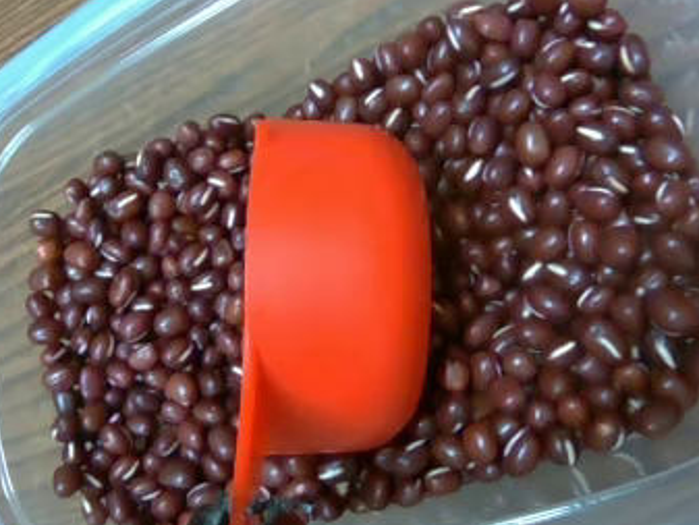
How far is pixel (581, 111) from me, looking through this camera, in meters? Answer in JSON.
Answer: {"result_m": 0.130}
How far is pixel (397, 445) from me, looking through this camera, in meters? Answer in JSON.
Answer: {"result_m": 0.130}
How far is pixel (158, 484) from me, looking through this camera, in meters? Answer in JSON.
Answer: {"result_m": 0.138}
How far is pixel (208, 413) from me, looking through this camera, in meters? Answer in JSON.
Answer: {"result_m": 0.136}
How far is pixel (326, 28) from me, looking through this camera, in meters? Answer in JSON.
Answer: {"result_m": 0.193}
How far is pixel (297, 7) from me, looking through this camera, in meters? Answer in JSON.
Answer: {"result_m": 0.197}
